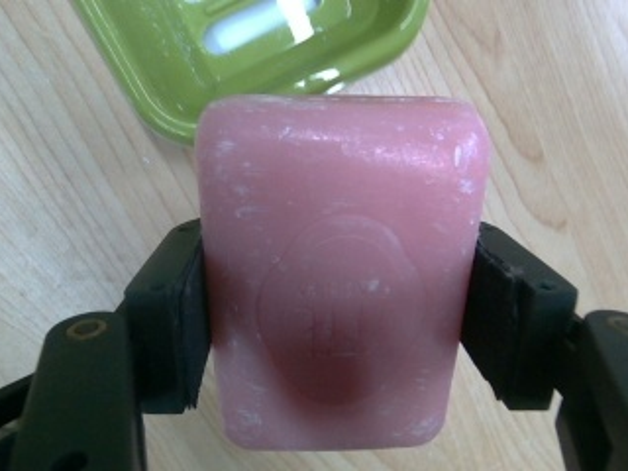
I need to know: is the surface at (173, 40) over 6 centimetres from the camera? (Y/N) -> Y.
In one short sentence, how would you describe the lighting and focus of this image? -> The scene is brightly lit with shiny highlights, and the image is slightly soft.
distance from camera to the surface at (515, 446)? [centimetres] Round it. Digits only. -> 21
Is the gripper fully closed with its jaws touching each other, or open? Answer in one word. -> Open
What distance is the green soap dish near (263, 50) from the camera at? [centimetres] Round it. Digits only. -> 14
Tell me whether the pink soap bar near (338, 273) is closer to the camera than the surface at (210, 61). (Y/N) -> Y.
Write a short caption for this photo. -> Gripper holding a pink soap bar
